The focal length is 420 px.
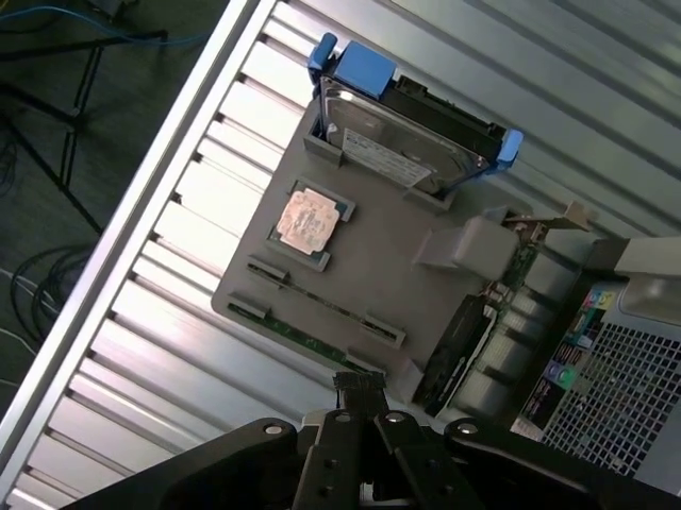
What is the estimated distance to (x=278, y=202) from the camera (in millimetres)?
356

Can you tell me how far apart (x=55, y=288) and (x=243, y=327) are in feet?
3.524

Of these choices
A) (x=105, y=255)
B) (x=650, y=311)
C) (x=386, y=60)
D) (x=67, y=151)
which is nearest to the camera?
(x=386, y=60)

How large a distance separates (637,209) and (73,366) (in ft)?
1.716

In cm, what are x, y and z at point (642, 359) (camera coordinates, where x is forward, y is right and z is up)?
(26.9, 19.7, -6.5)

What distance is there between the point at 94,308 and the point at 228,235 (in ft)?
0.442

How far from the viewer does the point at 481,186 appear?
360 millimetres

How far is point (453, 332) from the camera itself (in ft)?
1.056

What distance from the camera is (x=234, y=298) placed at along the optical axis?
339 millimetres

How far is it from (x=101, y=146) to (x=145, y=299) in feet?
3.207

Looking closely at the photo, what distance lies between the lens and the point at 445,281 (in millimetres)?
358

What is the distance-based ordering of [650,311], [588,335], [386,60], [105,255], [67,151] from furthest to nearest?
1. [67,151]
2. [105,255]
3. [588,335]
4. [650,311]
5. [386,60]

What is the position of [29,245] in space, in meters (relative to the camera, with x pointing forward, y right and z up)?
(1.166, -0.873, 0.040)

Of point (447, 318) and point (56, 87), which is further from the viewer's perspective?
point (56, 87)

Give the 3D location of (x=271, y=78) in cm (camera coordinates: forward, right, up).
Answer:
(36.2, -5.8, 15.8)

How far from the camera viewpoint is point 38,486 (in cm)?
37.2

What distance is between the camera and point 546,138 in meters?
0.371

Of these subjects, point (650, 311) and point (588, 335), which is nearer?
point (650, 311)

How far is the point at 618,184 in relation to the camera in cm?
37.4

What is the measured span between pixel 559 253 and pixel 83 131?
1232mm

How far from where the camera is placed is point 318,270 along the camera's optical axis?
35.0cm

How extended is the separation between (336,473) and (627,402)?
0.867 ft

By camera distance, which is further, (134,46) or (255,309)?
(134,46)
